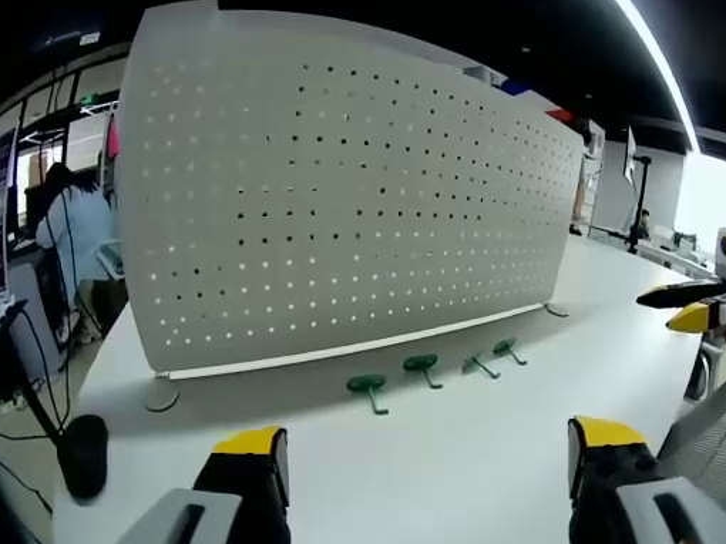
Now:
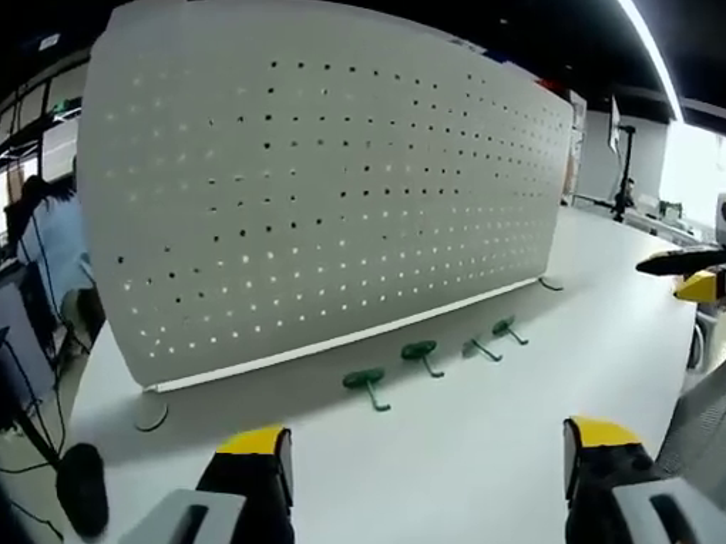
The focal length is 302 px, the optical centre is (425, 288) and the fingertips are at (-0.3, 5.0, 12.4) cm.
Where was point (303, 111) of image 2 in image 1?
[326, 132]
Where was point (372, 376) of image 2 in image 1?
[374, 382]
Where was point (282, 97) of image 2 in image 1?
[307, 118]
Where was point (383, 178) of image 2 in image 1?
[397, 201]
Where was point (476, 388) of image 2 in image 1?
[475, 401]
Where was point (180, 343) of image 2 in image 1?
[196, 335]
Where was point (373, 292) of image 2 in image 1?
[382, 306]
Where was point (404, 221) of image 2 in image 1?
[415, 242]
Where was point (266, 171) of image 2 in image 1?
[290, 185]
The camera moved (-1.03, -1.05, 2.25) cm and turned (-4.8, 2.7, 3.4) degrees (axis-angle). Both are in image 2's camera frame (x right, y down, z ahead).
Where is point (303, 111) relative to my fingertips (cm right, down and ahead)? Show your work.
Match in image 1: (326, 132)
Lens distortion: too large to triangulate
Depth ≈ 22.4 cm
Right of the camera ≈ -11.1 cm
Down from the camera ≈ -16.1 cm
Offset = (right, down, depth) − fingertips = (-11.1, -16.1, 22.4) − (-0.3, 5.0, 12.4) = (-10.8, -21.1, 10.0) cm
Is that point where the fingertips would close? no
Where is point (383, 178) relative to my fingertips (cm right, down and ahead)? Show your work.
Match in image 1: (397, 201)
Lens distortion: small
Without the rotation = (397, 201) rotated by (4.8, -2.7, -3.4) degrees = (376, 175)
Shift in x = 376 − 383 = -7 px, too small to triangulate
Depth ≈ 30.5 cm
Right of the camera ≈ -4.5 cm
Down from the camera ≈ -11.7 cm
Offset = (right, down, depth) − fingertips = (-4.5, -11.7, 30.5) − (-0.3, 5.0, 12.4) = (-4.2, -16.7, 18.1) cm
Is that point where the fingertips would close? no
